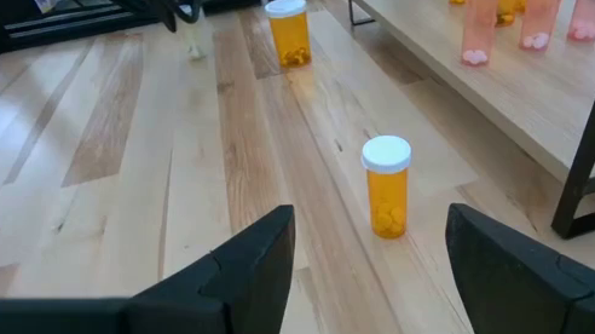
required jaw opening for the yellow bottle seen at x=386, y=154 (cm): 2.2
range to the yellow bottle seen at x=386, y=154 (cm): 21.4
